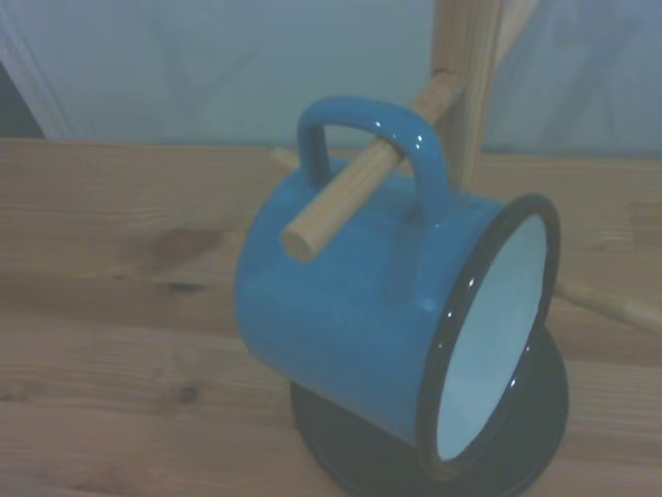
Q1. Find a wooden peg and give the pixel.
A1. (358, 181)

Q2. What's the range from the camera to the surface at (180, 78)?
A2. 85.2 centimeters

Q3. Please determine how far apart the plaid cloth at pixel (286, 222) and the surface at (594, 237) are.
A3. not in this picture

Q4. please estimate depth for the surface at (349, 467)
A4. 34.2 centimeters

